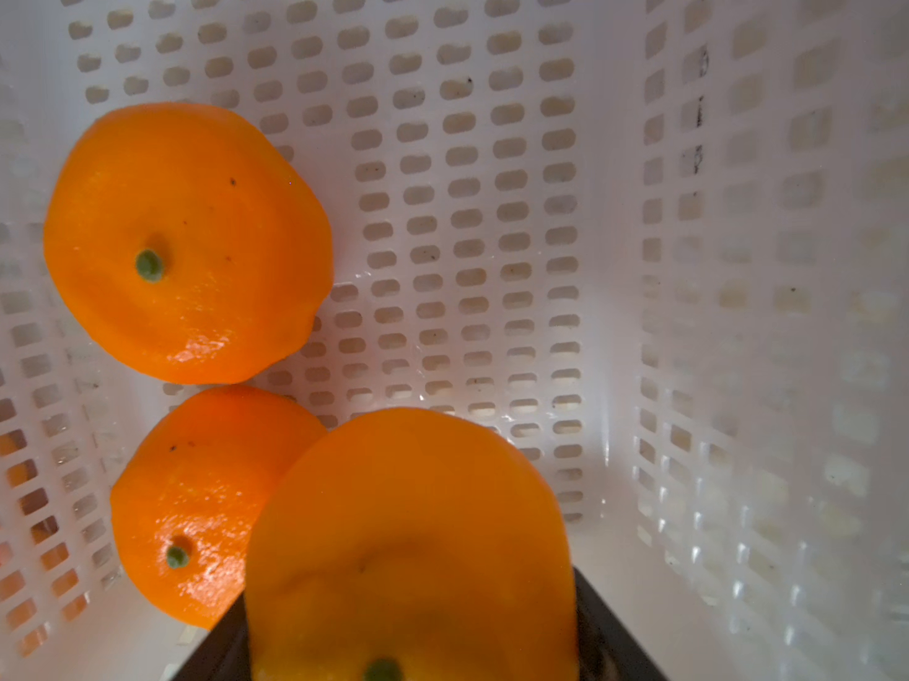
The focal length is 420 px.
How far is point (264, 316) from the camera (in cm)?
12.0
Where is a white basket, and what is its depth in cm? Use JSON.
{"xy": [657, 210], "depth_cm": 12.7}
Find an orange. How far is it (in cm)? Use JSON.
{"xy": [191, 241], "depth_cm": 10.7}
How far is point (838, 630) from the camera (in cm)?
8.8
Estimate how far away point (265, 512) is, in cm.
8.6
